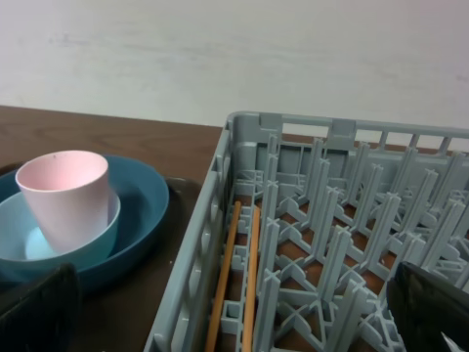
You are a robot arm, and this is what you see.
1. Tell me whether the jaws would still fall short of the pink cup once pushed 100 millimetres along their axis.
yes
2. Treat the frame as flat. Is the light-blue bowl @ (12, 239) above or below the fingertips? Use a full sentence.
The light-blue bowl @ (12, 239) appears above the fingertips in the frame.
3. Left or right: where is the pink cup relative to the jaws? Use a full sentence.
Compared with the jaws, the pink cup is off to the left.
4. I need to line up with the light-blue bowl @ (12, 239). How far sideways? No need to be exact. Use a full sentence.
Centering the tool tip on the light-blue bowl @ (12, 239) calls for a sideways translation of 212 millimetres to the left.
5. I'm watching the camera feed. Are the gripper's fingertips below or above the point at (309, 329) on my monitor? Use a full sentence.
In the 2D image, the gripper's fingertips are above the point at (309, 329).
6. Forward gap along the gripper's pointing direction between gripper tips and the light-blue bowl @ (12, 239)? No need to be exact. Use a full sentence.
Looking down the gripper's axis, the fingertips are behind the light-blue bowl @ (12, 239) by 178 millimetres.
